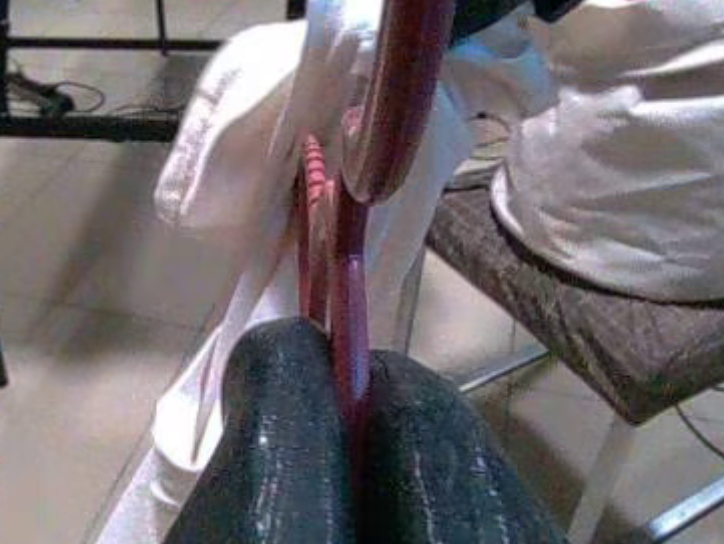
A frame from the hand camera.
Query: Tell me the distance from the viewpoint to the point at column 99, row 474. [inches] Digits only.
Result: 44.9
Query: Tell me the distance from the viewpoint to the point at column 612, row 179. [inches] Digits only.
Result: 33.0
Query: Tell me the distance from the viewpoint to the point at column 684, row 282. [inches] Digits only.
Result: 34.4
